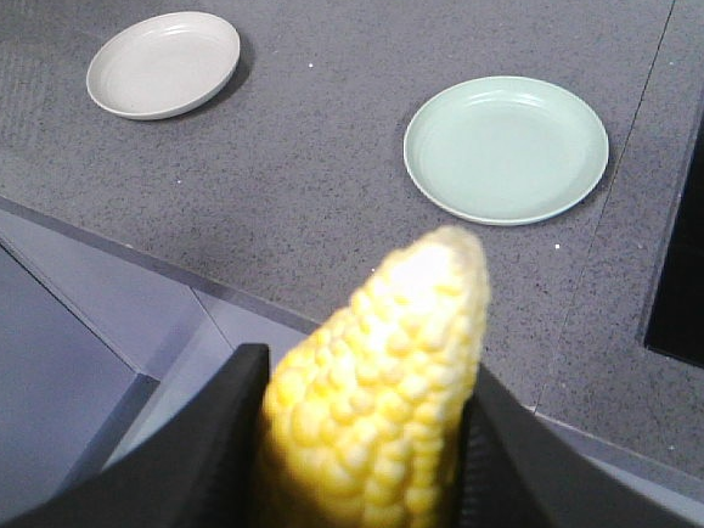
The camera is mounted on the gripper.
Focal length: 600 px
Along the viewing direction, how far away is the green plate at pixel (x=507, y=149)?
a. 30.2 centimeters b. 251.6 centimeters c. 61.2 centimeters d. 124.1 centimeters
c.
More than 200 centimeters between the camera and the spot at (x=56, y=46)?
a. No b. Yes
a.
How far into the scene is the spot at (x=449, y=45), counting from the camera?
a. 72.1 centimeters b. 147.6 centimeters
a.
